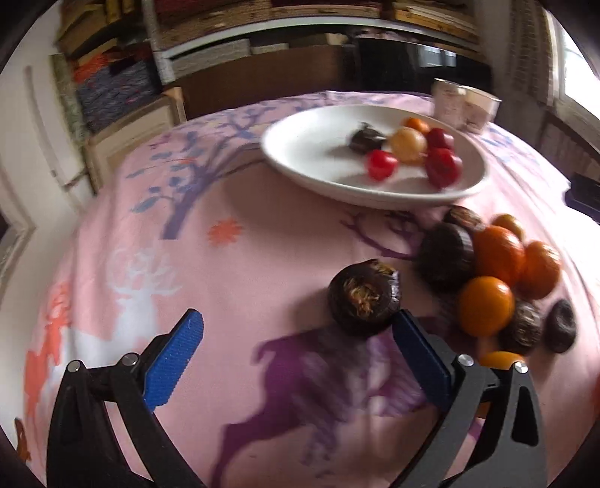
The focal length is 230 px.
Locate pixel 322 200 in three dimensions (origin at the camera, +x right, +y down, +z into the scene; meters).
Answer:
(0.023, -0.042, 0.201)

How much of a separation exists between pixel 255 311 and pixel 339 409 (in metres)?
0.08

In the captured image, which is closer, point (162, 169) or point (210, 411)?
point (210, 411)

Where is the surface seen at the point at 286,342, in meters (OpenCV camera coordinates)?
(-0.006, 0.055, 0.125)

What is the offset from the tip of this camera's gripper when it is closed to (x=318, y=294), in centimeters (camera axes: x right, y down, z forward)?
(1.4, -0.5, 1.3)

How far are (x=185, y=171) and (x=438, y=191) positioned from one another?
31.4 centimetres

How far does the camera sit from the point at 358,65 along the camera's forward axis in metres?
0.80

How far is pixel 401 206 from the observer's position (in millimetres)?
152

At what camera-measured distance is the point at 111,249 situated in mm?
191

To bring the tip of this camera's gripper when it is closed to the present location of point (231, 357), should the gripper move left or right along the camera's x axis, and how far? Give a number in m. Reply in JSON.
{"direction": "left", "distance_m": 0.038}

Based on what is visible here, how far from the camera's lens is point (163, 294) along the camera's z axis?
0.508ft

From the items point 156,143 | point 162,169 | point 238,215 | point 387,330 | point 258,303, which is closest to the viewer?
point 387,330

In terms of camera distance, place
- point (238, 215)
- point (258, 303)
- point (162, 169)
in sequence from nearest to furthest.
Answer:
point (258, 303) < point (238, 215) < point (162, 169)

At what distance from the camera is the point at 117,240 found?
19.9 centimetres

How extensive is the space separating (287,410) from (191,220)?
186 mm

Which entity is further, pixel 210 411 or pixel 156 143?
pixel 156 143

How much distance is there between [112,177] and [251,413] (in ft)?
1.55

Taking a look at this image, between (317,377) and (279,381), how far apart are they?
20mm

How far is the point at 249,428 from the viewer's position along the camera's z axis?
3.63 inches

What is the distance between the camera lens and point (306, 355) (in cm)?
11.9

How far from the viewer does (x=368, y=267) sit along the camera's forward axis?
4.68 inches

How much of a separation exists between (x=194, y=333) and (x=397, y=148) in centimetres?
23.9

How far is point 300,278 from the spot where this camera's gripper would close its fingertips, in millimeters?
27

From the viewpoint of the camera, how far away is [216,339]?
0.13m

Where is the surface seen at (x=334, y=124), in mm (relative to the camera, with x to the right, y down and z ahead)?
(54, -176, 296)

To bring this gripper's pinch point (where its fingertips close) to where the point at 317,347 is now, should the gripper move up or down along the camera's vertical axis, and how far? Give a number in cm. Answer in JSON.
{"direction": "down", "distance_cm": 2.1}

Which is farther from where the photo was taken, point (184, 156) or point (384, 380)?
point (184, 156)
